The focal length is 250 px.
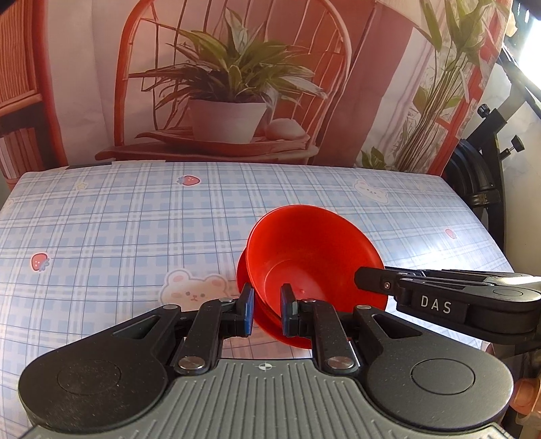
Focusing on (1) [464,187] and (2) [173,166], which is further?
(1) [464,187]

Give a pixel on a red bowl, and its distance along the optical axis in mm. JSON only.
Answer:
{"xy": [310, 250], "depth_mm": 211}

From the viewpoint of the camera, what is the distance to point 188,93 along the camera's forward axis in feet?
1.177

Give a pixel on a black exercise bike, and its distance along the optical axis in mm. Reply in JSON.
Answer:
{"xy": [480, 182], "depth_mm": 611}

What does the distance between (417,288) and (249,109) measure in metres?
0.399

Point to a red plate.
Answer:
(240, 269)

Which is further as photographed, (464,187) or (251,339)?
(464,187)

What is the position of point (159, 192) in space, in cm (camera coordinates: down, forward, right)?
(-4.6, 30.2, -13.6)

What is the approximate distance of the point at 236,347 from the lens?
0.196 meters

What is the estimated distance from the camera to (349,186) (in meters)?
0.395

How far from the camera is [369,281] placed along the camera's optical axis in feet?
0.578

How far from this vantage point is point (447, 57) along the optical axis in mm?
371

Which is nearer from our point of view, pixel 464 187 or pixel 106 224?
pixel 106 224

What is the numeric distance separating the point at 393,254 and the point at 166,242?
0.280 metres

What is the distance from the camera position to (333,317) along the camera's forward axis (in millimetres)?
87

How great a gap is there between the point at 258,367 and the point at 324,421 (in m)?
0.024

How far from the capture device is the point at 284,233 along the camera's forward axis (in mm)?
196

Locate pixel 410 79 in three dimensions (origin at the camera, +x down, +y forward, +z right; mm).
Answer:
(-328, 418, 318)

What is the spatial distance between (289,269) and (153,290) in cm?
12.7

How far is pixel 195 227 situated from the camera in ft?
0.903

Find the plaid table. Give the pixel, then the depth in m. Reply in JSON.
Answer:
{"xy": [118, 230], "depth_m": 0.249}
